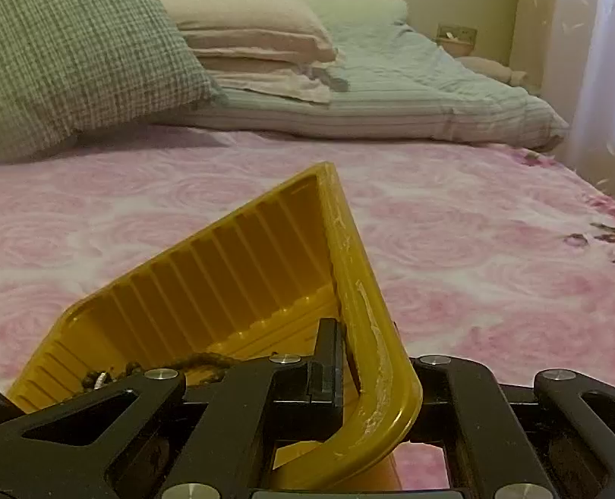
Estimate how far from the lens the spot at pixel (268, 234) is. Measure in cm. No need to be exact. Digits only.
34
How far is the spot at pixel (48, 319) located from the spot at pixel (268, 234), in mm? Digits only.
201
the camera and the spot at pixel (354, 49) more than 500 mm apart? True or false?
true
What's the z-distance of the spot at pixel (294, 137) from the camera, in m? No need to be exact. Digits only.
0.98
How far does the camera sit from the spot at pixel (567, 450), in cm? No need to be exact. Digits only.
7
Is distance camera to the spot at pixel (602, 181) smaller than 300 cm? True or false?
true
